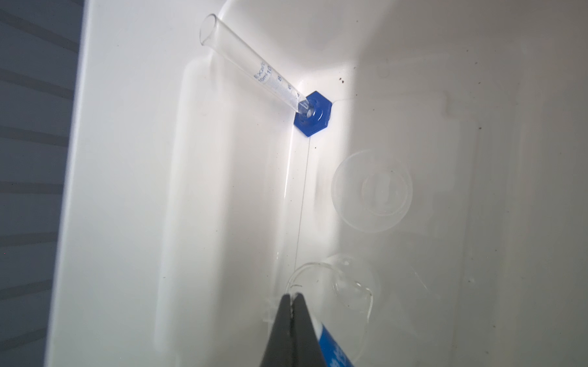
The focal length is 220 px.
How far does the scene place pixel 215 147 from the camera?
0.571ft

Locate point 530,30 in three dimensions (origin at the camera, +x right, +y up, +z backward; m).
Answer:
(0.157, 0.095, -0.146)

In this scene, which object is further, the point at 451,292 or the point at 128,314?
the point at 451,292

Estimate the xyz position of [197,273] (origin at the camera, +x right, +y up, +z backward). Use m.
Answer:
(-0.076, -0.066, -0.172)

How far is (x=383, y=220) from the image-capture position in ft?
0.614

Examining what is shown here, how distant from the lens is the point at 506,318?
14.5 centimetres

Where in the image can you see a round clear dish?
[371,189]

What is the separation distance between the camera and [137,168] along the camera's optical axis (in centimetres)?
13.4

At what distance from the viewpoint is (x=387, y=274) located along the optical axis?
183 mm

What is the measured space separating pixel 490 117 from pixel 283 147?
6.69 inches

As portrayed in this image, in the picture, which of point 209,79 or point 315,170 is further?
point 315,170

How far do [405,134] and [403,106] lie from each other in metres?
0.022

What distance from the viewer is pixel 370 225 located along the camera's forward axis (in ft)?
0.631

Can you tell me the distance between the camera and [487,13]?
13.7cm

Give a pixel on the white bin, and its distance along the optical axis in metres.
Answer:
(130, 189), 0.132 metres

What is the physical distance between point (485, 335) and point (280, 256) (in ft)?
0.565

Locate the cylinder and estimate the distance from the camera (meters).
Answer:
(249,60), 0.144 meters

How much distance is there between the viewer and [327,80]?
0.731 ft

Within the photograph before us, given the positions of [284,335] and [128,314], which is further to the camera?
[128,314]

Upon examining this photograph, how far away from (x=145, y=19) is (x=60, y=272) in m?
0.139
